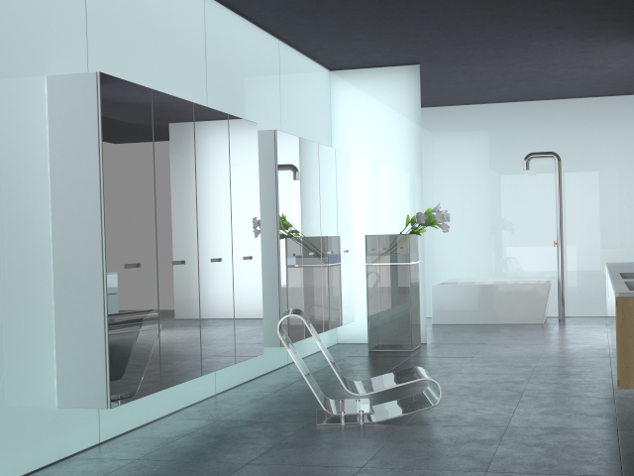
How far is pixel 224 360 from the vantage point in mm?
7629

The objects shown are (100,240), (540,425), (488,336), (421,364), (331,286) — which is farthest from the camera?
(488,336)

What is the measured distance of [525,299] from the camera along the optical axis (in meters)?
14.0

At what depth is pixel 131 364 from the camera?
6165 mm

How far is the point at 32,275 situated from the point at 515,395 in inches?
167

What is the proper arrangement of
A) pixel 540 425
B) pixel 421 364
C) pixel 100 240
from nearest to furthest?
pixel 100 240 → pixel 540 425 → pixel 421 364

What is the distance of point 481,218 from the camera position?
1535 centimetres

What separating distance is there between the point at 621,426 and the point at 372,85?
6.84 meters

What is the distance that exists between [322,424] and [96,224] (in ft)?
7.53

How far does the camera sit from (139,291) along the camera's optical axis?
6.30m

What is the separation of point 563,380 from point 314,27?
15.2 feet

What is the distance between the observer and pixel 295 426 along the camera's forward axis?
6.79 metres

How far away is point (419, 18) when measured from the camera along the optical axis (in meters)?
9.41

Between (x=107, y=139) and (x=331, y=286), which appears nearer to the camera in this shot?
(x=107, y=139)

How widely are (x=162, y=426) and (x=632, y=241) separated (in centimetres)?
1010

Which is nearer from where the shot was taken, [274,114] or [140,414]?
[140,414]

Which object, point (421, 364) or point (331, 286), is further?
point (331, 286)

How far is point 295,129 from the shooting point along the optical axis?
10.8 metres

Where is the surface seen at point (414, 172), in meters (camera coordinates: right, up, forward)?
(1.32, 0.89, 11.83)

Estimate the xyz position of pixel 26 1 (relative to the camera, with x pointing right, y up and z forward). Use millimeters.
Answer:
(-1860, 1518, 5859)

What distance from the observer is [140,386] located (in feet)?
20.6

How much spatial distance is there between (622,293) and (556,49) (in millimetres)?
6771

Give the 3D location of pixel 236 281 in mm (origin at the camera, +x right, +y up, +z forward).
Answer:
(-715, -386, 7919)
